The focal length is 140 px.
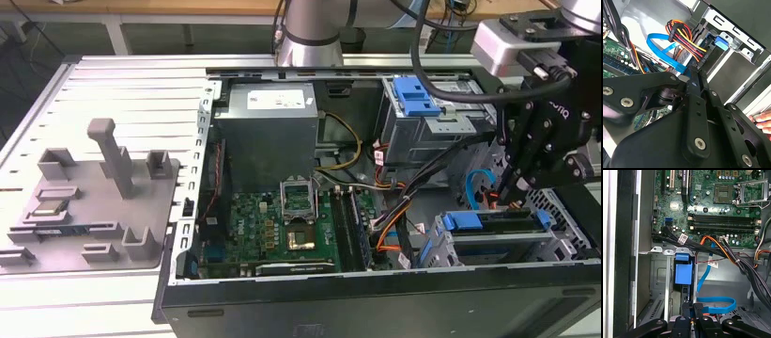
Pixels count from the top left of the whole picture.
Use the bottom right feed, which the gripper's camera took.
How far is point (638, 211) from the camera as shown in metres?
0.17

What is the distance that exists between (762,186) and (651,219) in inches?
10.26

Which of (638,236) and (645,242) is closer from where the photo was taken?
(638,236)

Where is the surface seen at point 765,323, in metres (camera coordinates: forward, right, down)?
(0.277, 0.156, 0.139)

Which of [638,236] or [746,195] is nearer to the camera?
[638,236]

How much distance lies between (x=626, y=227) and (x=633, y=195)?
1.58 inches

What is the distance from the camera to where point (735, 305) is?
18.9cm

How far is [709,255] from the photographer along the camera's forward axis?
282 mm

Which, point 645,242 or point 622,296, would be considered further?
point 645,242

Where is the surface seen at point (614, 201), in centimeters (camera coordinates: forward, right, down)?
(33.9, -18.2, -13.0)

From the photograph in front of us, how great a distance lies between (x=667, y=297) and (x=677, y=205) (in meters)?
0.22

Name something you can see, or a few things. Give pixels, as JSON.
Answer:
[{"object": "blue cable", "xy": [720, 310]}]

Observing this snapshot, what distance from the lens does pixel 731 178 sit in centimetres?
31.9

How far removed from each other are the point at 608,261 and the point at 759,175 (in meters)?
0.41

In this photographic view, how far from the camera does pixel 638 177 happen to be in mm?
171

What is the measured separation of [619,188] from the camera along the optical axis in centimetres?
16.4

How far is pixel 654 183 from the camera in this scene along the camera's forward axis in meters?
0.32

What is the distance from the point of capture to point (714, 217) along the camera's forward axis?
12.51 inches
